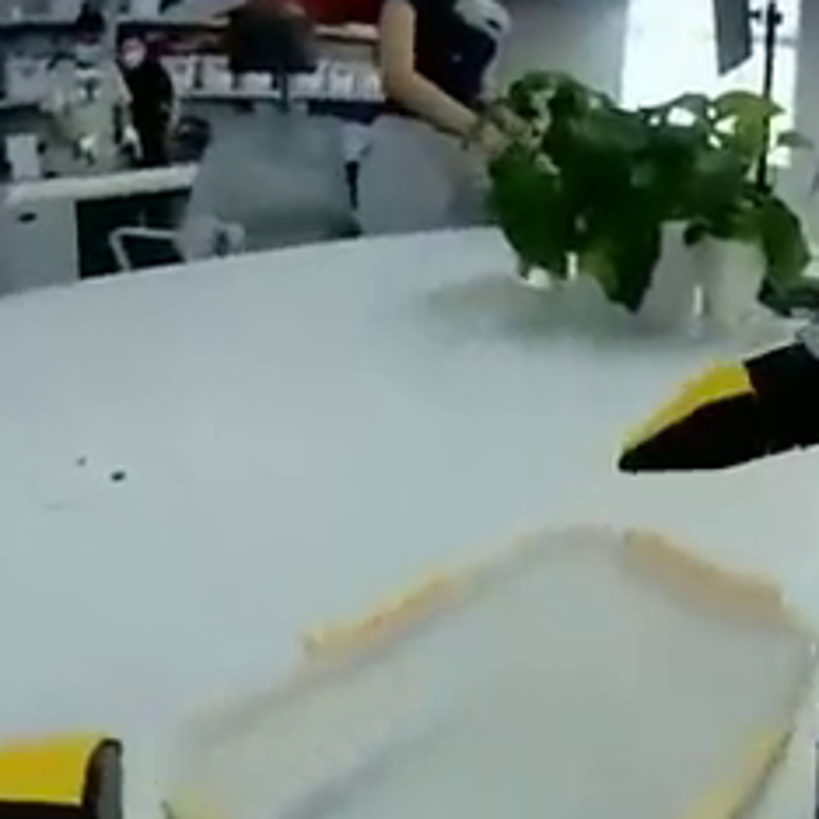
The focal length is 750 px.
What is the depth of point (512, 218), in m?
0.752
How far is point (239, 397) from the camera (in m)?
0.547
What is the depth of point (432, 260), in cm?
110.4
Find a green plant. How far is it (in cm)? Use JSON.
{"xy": [600, 176], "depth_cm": 70.8}
